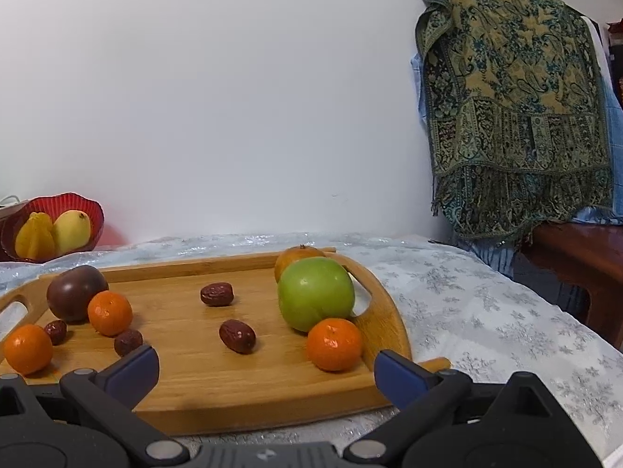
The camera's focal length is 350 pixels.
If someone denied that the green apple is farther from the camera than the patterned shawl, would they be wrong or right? right
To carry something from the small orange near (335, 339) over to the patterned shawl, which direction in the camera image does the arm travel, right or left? right
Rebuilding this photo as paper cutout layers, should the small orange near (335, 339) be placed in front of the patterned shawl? yes
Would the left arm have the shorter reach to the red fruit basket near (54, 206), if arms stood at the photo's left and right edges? yes
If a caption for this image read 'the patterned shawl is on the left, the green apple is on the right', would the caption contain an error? yes
